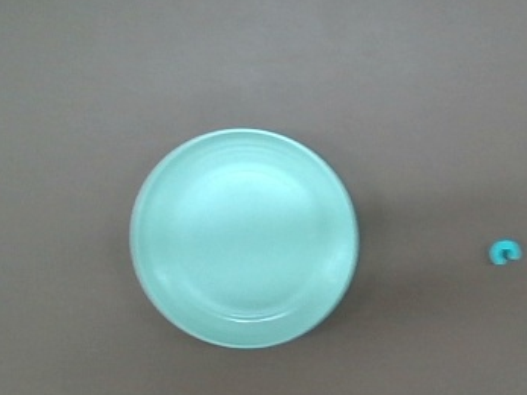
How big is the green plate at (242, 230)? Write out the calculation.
Real size: about 20.0 cm
Edges: (131, 238), (357, 238)
Apparent size = 357 - 131 = 226 px
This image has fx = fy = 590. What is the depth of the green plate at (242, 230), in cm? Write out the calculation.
Distance = focal length * real size / apparent size = 590 * 20.0 / 226 = 52.2 cm
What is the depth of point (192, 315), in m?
0.541
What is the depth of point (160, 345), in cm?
55.6
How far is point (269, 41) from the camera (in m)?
0.517
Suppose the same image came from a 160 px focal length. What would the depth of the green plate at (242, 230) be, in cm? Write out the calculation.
Distance = focal length * real size / apparent size = 160 * 20.0 / 226 = 14.2 cm
